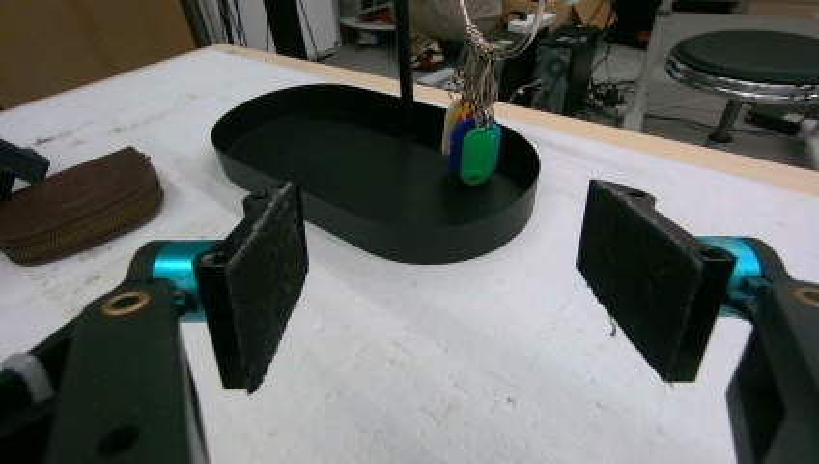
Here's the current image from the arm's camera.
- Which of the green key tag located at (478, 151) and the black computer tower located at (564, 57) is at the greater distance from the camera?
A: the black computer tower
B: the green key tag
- A
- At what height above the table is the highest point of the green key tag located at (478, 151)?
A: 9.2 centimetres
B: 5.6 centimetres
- B
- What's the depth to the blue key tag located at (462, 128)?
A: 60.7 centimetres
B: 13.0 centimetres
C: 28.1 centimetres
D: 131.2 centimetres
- C
